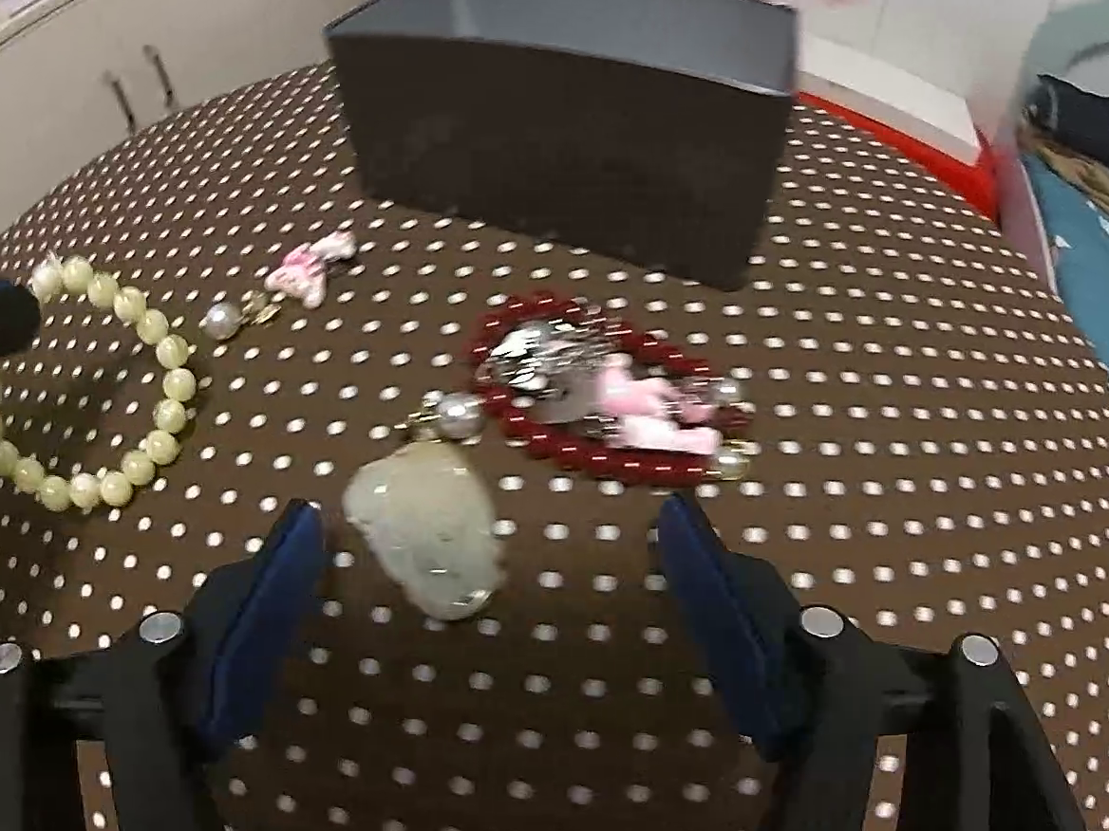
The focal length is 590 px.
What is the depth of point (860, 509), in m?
0.13
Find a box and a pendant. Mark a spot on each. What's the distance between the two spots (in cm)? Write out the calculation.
Box: at (582, 106), depth: about 14.7 cm
Pendant: at (419, 505), depth: about 12.9 cm
Offset in the image plane: about 11.0 cm
Depth offset = 14.7 - 12.9 = 1.8 cm
Straight-line distance = sqrt(offset in the image plane^2 + depth offset^2) = sqrt(11.0^2 + 1.8^2) = 11.1 cm
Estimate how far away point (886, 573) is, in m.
0.12
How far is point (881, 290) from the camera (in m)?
0.17
